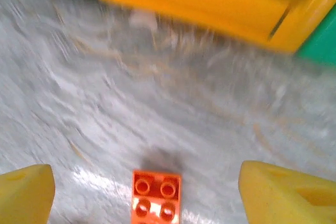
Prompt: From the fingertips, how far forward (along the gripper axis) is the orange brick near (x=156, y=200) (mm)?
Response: 41 millimeters.

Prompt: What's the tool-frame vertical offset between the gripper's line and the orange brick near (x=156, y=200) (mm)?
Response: Down by 65 millimeters.

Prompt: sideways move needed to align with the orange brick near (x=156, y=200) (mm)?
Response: Right by 7 millimeters.

